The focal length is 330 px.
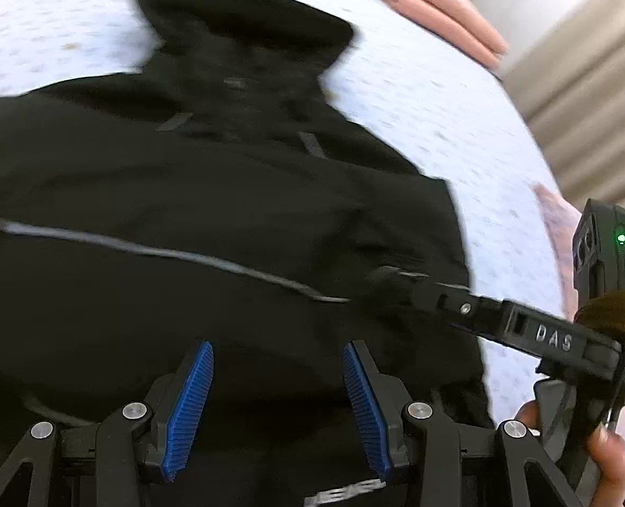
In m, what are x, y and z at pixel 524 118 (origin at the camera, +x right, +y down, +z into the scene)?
(1.247, -0.777, 1.493)

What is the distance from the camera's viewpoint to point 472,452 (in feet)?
0.214

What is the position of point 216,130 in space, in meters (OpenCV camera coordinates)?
(-0.084, -0.111, 0.271)

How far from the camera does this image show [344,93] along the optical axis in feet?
1.403

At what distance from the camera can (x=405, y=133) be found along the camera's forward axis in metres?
0.455

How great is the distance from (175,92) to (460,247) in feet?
1.052

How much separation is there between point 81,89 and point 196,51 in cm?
13.3

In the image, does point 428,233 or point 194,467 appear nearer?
point 194,467

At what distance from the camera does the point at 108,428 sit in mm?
60

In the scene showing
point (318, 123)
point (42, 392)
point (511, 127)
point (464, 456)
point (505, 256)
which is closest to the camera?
point (464, 456)

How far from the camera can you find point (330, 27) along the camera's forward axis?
0.359 meters

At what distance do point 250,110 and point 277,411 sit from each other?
266 mm

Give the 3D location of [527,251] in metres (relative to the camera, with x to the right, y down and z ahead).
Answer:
(0.401, -0.005, 0.517)

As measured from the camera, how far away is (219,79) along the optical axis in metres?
0.292

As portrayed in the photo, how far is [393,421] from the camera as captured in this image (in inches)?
2.91

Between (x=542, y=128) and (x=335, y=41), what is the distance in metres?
1.679

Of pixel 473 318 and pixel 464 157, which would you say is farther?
pixel 464 157

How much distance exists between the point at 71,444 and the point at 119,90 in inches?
11.53

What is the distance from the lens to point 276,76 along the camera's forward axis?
1.076ft

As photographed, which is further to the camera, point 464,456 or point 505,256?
point 505,256

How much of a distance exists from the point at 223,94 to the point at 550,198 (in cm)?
80.3

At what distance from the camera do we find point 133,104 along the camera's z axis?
247 mm

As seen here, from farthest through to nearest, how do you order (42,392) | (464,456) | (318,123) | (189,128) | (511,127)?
(511,127)
(318,123)
(189,128)
(42,392)
(464,456)
